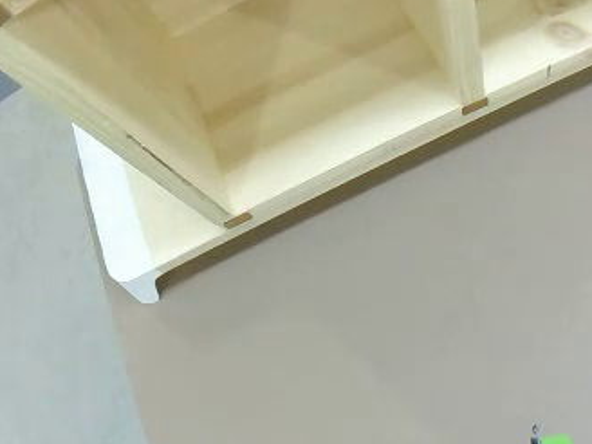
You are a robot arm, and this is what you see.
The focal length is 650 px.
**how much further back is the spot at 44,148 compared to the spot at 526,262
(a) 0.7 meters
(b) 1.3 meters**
b

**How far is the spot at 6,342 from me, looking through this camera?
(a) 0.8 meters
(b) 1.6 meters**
b

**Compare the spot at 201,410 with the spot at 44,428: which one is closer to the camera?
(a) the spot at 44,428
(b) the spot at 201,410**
b

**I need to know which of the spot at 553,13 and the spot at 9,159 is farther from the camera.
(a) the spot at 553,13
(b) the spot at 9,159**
b

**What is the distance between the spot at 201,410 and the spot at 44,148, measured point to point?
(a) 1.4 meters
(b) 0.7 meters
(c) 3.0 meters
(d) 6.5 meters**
a

